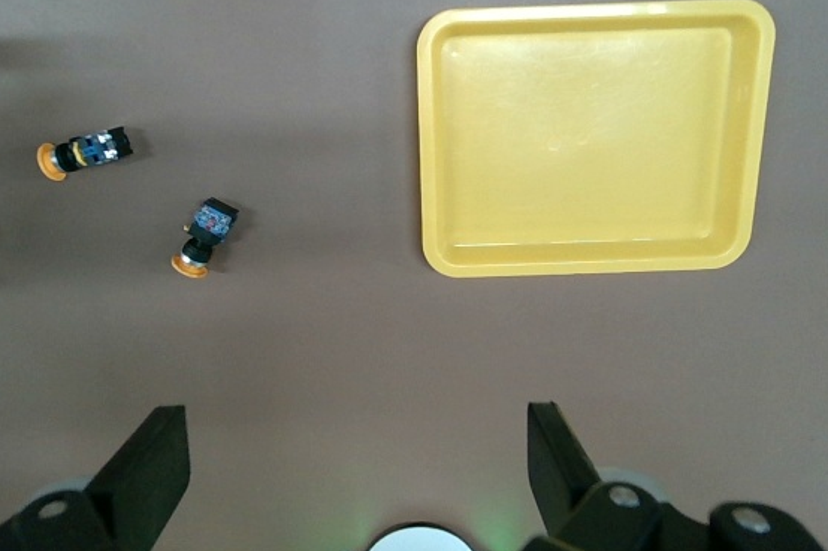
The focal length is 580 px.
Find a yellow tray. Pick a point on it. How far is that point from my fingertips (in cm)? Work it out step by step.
Where the fingertips would meet: at (358, 414), depth ≈ 16.4 cm
Yellow tray: at (591, 133), depth ≈ 58.9 cm
Forward = object depth - fingertip depth = 58.9 - 16.4 = 42.5 cm
Right of the fingertips ≈ 20.9 cm
Down from the fingertips ≈ -13.2 cm
Distance = √(forward² + right² + down²) = √(42.5² + 20.9² + (-13.2)²) = 49.2 cm
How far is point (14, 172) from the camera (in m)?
0.607
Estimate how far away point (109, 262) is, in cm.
63.1
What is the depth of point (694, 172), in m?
0.598
